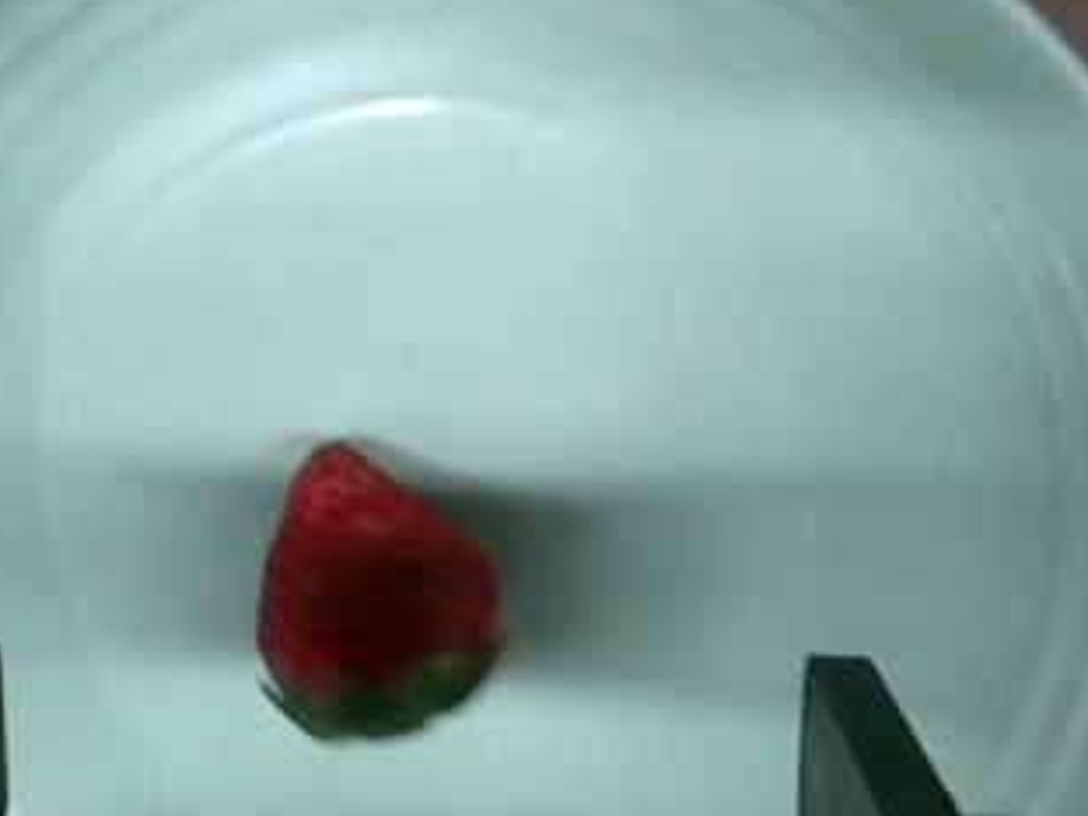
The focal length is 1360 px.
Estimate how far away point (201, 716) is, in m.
0.197
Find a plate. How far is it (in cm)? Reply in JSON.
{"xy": [516, 131], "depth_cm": 17.5}
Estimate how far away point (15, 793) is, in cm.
19.6
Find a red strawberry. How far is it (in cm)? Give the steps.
Location: (376, 632)
Opposite edges: (377, 467), (377, 737)
Apparent size = 737 − 467 = 270 px
True size ≈ 3.4 cm
Depth = focal length × true size ÷ apparent size = 1360 × 3.4 ÷ 270 = 17.1 cm
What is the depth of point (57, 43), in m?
0.171
